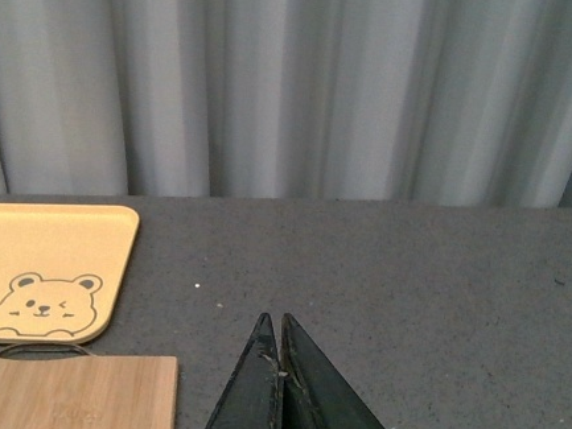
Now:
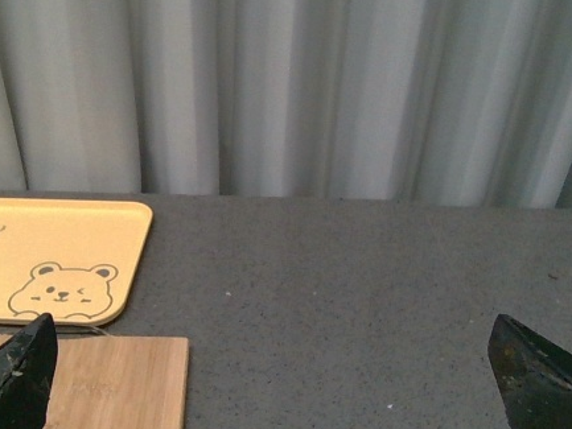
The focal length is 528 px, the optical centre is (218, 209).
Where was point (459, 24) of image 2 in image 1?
[459, 16]
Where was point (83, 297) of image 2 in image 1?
[66, 311]
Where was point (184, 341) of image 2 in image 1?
[172, 360]
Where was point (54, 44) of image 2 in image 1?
[32, 40]
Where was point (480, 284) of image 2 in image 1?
[484, 291]
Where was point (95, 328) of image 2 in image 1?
[78, 346]
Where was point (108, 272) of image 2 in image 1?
[93, 283]
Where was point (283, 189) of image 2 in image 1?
[276, 190]
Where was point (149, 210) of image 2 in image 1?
[136, 214]
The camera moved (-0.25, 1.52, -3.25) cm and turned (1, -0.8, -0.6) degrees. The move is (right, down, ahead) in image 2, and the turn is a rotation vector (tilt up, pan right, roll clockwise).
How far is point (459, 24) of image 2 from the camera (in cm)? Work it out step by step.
Same point in image 1: (459, 16)
Lens distortion: small
With the camera's turn undone = (459, 16) rotated by (-1, 0.8, 0.6) degrees = (468, 28)
Parallax in x = 468 − 459 = 9 px, too small to triangulate
Depth ≈ 63.6 cm
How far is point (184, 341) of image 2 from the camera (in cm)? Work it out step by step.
Same point in image 1: (172, 360)
Lens distortion: small
With the camera's turn undone = (172, 360) rotated by (-1, 0.8, 0.6) degrees = (178, 369)
Parallax in y = 369 − 341 = 28 px
Pixels from centre = 369 − 209 = 160 px
Depth = (focal length × move down − pixels from centre × move ahead) / parallax = (528 × 1.52 − 160 × (-3.25)) / 28 = (802.56 − (-520)) / 28 = 1322.56 / 28 = 47.2 cm
